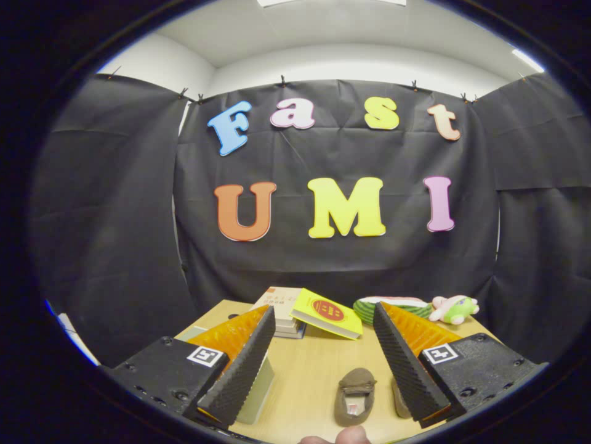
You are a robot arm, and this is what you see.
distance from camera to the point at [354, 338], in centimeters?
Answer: Roughly 54.4 centimeters.
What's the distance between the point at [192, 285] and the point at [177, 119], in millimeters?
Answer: About 1155 millimeters, straight-line.
